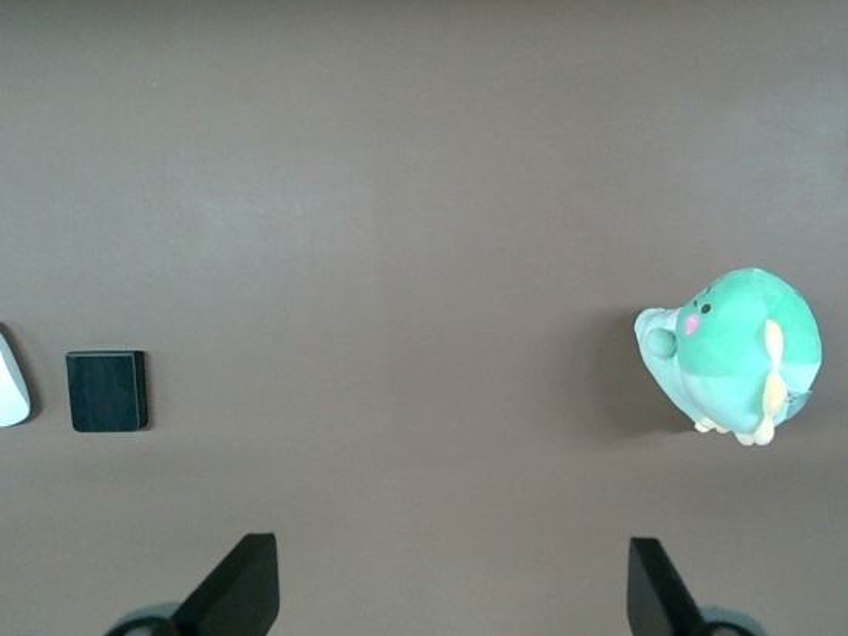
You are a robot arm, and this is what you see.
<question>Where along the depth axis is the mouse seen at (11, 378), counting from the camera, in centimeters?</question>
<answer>Around 61.4 cm</answer>
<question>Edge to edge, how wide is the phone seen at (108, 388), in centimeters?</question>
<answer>Around 7.9 cm</answer>
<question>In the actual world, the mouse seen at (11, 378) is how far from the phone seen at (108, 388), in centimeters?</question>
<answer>Around 10.2 cm</answer>
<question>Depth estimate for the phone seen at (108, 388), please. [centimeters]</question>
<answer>Around 61.3 cm</answer>
